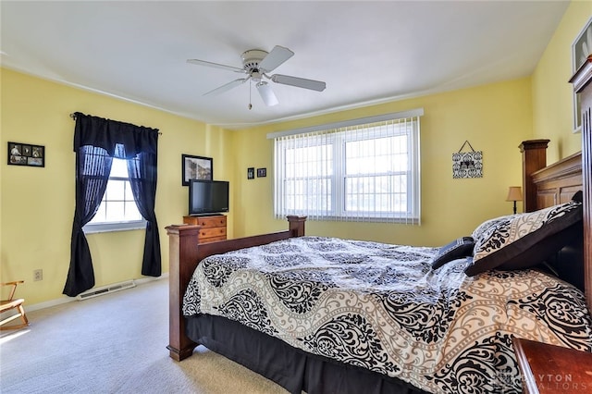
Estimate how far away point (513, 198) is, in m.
2.799
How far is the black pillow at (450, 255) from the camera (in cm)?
171.5
